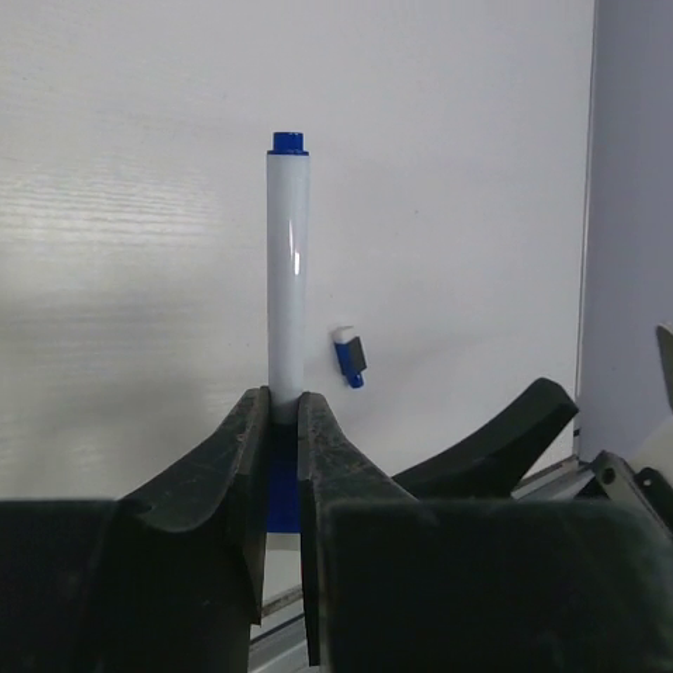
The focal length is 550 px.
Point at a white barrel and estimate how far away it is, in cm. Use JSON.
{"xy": [285, 160], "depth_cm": 12.8}
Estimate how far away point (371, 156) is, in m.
0.355
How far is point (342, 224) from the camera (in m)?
0.343
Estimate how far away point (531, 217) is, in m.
0.500
